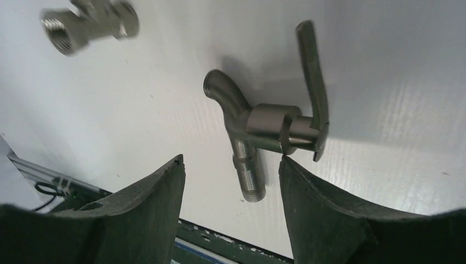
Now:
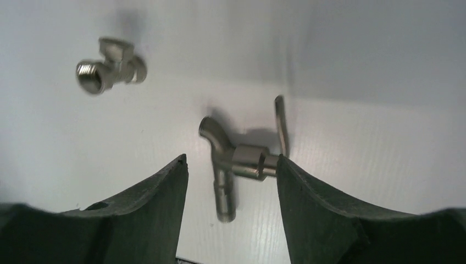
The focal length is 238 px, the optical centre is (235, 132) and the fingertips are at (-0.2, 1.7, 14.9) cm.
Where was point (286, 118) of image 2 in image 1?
[320, 59]
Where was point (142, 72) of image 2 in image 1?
[131, 21]
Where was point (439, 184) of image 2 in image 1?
out of view
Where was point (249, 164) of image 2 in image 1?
[269, 134]
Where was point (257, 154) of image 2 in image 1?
[279, 119]
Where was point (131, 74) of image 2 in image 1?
[116, 25]
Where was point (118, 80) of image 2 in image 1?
[97, 33]
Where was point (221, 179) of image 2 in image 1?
[241, 150]
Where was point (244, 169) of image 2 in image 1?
[264, 141]
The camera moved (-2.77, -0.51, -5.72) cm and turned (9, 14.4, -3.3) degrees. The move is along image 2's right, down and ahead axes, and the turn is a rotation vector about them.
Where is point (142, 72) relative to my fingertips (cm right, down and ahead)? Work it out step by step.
Same point in image 1: (131, 21)
Lens distortion: small
Without the rotation = (131, 21) rotated by (-9, -14.4, 3.3) degrees = (66, 43)
Parallax in x = 66 - 142 = -76 px
Pixels from centre = 66 - 235 = -169 px
Depth = (focal length * move right - pixels from centre * move ahead) / parallax = (238 * (-2.77) - (-169) * (-5.72)) / (-76) = (-659.26 - 966.68) / (-76) = -1625.94 / (-76) = 21.4 cm
Right of the camera = (x - centre x) * depth / focal length = (142 - 235) * 21.4 / 238 = -8.4 cm
Down from the camera = (y - centre y) * depth / focal length = (72 - 132) * 21.4 / 238 = -5.4 cm
From the fingertips = (right, down, depth) - fingertips = (-8.4, -5.4, 21.4) - (-0.2, 1.7, 14.9) = (-8.2, -7.1, 6.5) cm
If I closed now, would that point be between the fingertips? no
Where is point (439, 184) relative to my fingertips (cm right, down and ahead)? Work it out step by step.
Same point in image 1: out of view, so can't triangulate
Estimated depth ≈ 18.4 cm
Right of the camera ≈ 16.1 cm
Down from the camera ≈ 4.1 cm
From the fingertips = (right, down, depth) - fingertips = (16.1, 4.1, 18.4) - (-0.2, 1.7, 14.9) = (16.3, 2.4, 3.5) cm
If I closed now, would that point be between the fingertips? no
